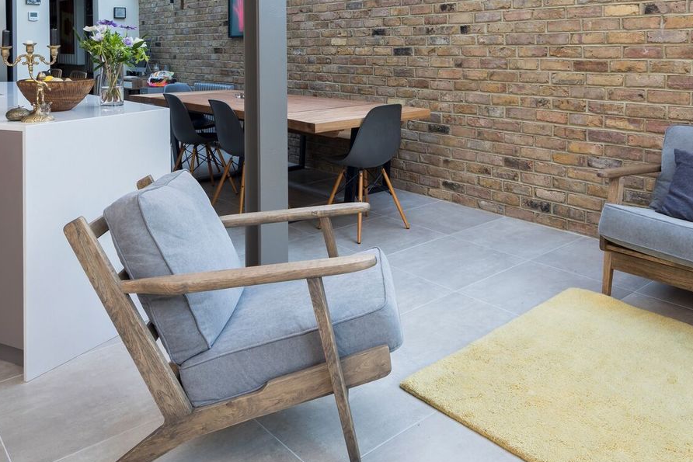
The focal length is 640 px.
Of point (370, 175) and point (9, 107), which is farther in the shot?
point (370, 175)

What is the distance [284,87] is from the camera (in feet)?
10.7

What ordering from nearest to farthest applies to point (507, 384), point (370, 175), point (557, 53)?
point (507, 384)
point (557, 53)
point (370, 175)

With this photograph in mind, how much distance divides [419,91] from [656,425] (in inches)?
141

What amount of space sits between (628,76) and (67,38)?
7.80 metres

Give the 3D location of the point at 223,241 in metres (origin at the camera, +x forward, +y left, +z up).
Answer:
(2.13, 0.39, -0.02)

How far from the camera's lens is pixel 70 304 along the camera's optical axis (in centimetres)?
273

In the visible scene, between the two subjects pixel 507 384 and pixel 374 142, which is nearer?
pixel 507 384

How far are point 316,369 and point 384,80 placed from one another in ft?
13.1

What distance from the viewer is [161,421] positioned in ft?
7.54

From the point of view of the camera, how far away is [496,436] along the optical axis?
207cm

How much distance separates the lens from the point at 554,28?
4.07 m

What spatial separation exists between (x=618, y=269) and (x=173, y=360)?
221 cm

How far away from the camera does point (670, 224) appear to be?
2.81 m

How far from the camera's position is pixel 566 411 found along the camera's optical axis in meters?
2.19

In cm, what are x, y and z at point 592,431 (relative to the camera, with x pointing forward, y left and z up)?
(208, -80, -64)

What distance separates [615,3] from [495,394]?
2.68m

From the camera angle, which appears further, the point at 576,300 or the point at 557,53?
the point at 557,53

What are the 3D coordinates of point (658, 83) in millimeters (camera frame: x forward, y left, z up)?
(3562, -1859, 875)

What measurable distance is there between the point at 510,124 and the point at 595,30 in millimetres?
923

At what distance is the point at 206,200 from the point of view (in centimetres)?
221

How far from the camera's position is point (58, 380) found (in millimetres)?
2608

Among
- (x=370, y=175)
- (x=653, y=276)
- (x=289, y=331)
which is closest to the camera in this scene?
(x=289, y=331)
